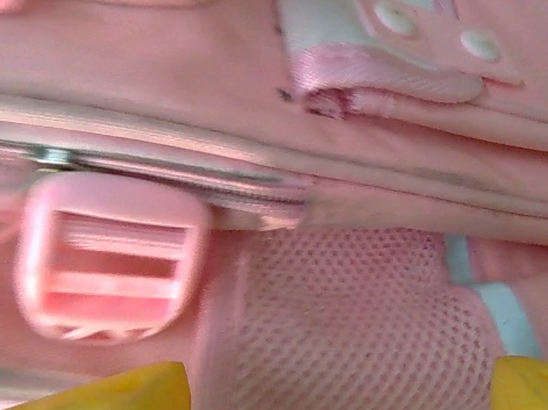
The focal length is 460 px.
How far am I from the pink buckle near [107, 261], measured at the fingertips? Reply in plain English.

Measured from the fingertips, the pink buckle near [107, 261] is 5.4 cm away.

